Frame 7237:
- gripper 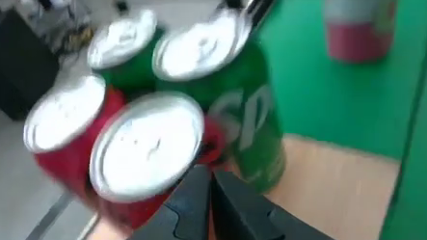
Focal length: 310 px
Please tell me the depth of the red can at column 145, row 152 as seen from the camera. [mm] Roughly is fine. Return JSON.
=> {"result_mm": 129}
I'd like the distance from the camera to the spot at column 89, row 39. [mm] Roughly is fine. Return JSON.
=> {"result_mm": 2587}
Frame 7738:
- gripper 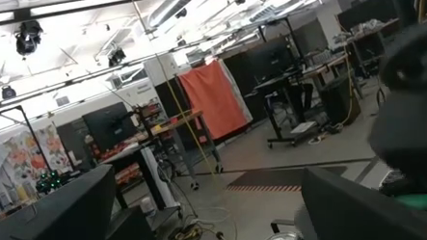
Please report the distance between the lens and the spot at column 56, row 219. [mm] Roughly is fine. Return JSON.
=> {"result_mm": 63}
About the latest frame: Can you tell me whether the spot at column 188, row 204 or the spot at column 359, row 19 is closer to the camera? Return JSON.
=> {"result": "spot at column 188, row 204"}
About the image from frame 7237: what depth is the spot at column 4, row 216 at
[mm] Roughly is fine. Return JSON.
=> {"result_mm": 1525}
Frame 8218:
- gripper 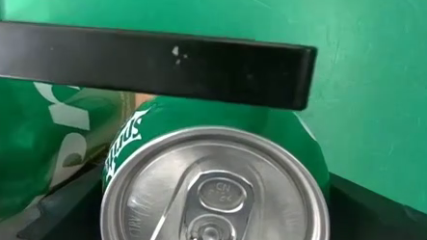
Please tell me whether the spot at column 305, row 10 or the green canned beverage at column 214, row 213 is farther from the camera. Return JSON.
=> {"result": "spot at column 305, row 10"}
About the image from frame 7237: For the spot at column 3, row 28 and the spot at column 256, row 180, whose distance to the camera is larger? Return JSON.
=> {"result": "spot at column 3, row 28"}
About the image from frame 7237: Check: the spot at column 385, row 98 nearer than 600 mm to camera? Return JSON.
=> {"result": true}
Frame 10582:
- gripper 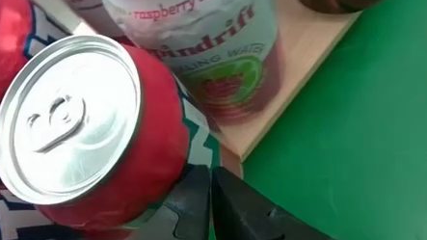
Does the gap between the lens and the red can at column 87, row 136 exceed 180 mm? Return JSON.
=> {"result": false}
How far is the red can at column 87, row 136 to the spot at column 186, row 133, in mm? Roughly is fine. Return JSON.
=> {"result_mm": 30}
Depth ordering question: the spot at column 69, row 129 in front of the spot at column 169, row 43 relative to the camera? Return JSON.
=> {"result": true}
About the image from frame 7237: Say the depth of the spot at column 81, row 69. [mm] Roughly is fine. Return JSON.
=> {"result_mm": 2324}
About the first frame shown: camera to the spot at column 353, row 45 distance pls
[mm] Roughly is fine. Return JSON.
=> {"result_mm": 337}
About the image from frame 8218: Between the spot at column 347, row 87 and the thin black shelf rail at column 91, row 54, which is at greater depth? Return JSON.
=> {"result": "spot at column 347, row 87"}
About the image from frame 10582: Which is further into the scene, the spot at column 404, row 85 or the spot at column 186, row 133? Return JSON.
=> {"result": "spot at column 404, row 85"}
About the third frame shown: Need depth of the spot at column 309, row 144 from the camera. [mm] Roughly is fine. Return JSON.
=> {"result_mm": 77}
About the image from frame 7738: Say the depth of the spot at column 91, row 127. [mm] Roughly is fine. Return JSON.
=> {"result_mm": 3067}
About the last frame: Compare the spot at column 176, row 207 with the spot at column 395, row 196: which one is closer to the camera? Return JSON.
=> {"result": "spot at column 176, row 207"}
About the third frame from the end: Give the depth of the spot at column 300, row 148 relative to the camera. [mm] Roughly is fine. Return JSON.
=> {"result_mm": 4231}
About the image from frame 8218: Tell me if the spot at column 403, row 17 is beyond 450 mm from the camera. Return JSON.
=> {"result": false}
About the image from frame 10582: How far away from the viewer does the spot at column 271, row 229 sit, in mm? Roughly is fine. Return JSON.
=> {"result_mm": 64}
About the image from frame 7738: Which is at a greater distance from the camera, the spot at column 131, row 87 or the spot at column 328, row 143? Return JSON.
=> {"result": "spot at column 131, row 87"}
